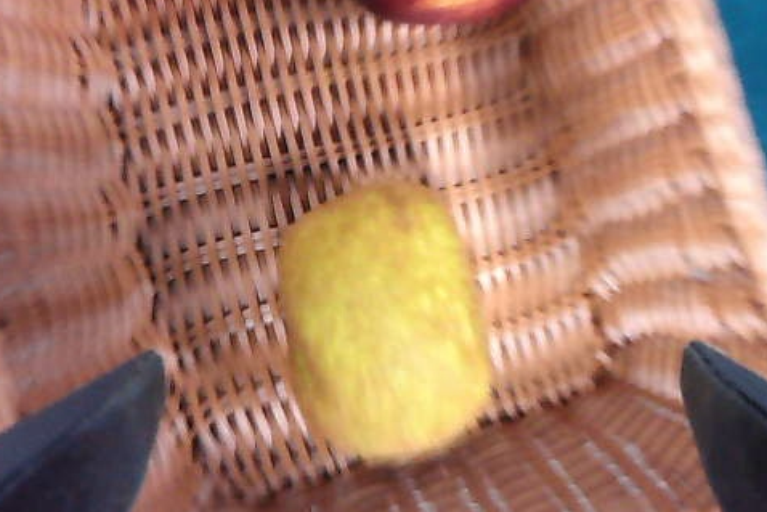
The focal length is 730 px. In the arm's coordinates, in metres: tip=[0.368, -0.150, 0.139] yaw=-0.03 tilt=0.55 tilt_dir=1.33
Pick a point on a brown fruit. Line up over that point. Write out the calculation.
Brown fruit: at (379, 316)
Spot straight below the gripper: (402, 355)
Offset right in the picture ≈ -0.006 m
Offset up in the picture ≈ 0.009 m
Picture right, in the arm's axes = (cos(yaw), sin(yaw)) = (cos(-0.03), sin(-0.03)) = (1.000, -0.030)
Picture up, in the arm's axes = (-sin(yaw), cos(yaw)) = (0.030, 1.000)
Move = offset right × picture right + offset up × picture up = -0.006 × (1.000, -0.030) + 0.009 × (0.030, 1.000) = (-0.006, 0.009) m
Goal = tip + move = (0.368, -0.150) + (-0.006, 0.009) = (0.362, -0.141) m
Distance to move = √((-0.006)² + 0.009²) = 0.011 m
Lined up before the move (within 0.02 m)? 0.011 < 0.02, so yes
